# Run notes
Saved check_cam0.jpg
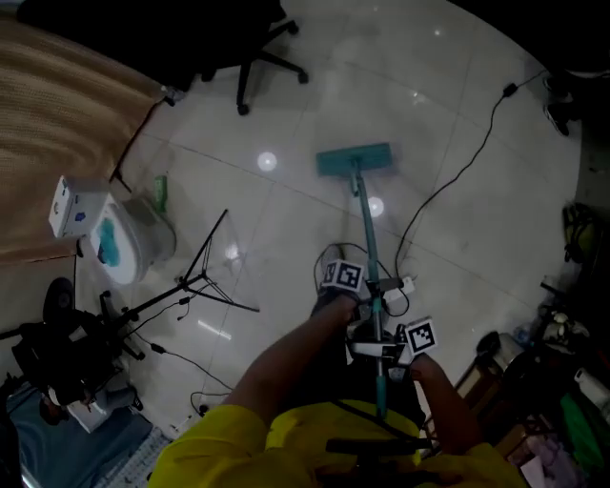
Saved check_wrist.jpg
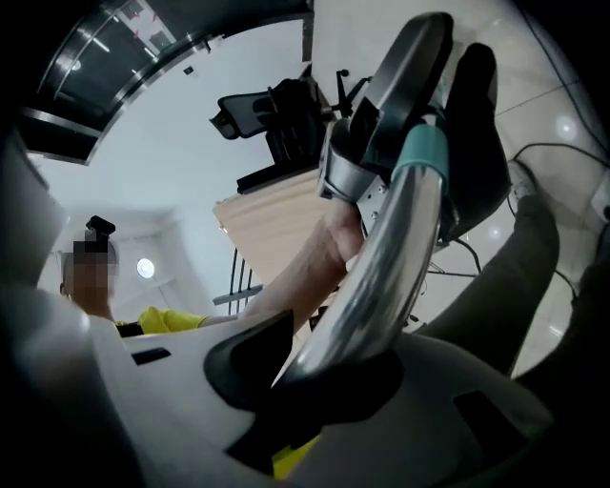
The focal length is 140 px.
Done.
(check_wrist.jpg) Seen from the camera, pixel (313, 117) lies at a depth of 73 centimetres.
